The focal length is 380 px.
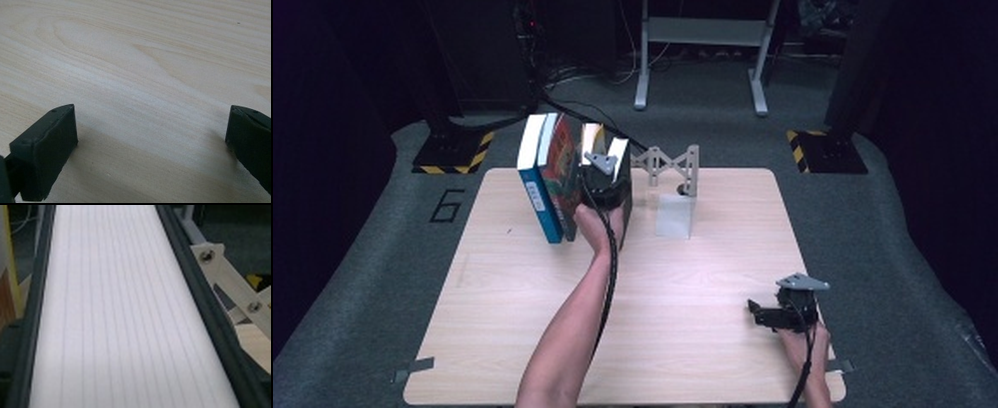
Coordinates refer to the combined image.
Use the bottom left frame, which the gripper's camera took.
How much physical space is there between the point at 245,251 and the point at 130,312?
5.957ft

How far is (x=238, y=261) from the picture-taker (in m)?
1.741

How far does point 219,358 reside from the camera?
0.086 metres

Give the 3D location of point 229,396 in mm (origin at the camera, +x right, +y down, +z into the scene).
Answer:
(18, 18, 77)

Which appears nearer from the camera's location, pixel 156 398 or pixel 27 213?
pixel 156 398

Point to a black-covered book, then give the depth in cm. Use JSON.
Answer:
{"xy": [144, 335], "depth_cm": 8.8}

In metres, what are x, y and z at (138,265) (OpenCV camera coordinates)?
(0.001, -0.012, 0.115)

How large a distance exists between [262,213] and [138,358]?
227.7cm

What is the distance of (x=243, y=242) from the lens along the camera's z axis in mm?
1888

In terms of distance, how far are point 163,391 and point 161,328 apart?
18 mm

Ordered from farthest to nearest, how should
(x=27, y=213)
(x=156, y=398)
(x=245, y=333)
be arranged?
1. (x=27, y=213)
2. (x=245, y=333)
3. (x=156, y=398)

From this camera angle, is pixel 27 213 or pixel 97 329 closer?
pixel 97 329

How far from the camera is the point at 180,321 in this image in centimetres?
9.3

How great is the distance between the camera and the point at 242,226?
6.656ft

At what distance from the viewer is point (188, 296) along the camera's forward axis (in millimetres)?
101

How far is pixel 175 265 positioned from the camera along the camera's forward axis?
0.116m

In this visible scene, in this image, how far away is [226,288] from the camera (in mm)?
257

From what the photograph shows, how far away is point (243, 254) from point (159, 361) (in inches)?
70.45
